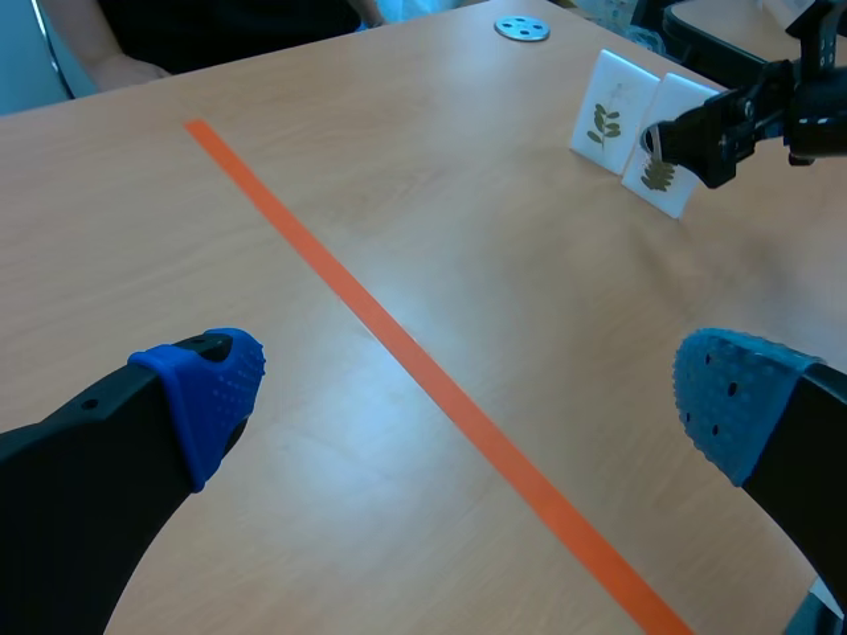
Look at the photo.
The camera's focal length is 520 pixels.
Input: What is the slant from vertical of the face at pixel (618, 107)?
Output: 0 deg
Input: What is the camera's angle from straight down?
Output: 39 deg
